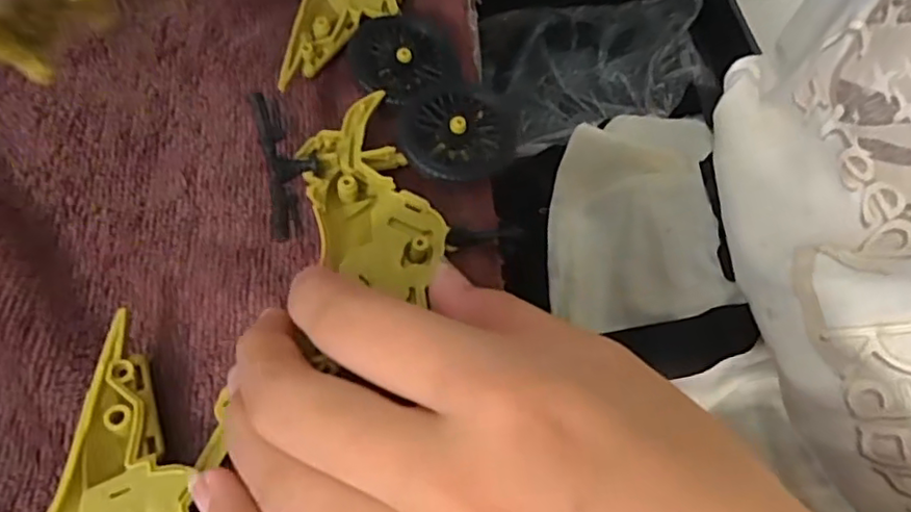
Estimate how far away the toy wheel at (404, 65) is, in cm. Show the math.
Endpoints: (348, 57), (457, 58)
Real size ~ 3.8 cm
Size in pixels = sqrt((457 - 348)**2 + (58 - 57)**2) = 109 px
Focal length ~ 640 px
Depth = focal length * real size / size in pixels = 640 * 3.8 / 109 = 22.3 cm
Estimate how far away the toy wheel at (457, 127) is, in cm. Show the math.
Endpoints: (397, 135), (517, 135)
Real size ~ 3.9 cm
Size in pixels = 517 - 397 = 120 px
Depth = focal length * real size / size in pixels = 640 * 3.9 / 120 = 20.8 cm
